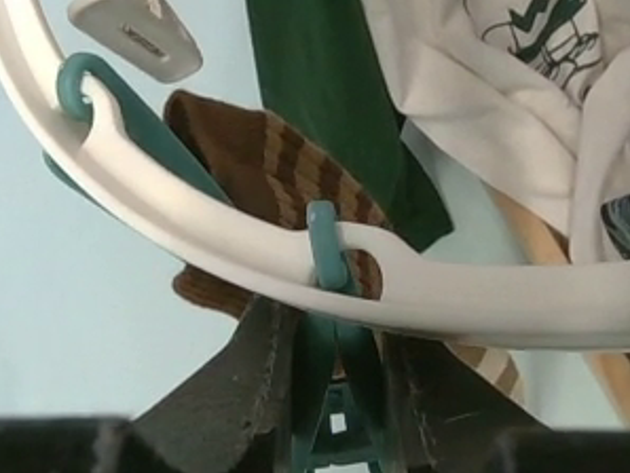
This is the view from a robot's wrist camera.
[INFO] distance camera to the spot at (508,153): 0.49 metres
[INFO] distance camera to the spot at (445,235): 0.56 metres
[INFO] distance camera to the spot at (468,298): 0.13 metres
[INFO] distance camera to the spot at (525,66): 0.47 metres
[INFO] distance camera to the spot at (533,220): 0.49 metres
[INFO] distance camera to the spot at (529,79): 0.48 metres
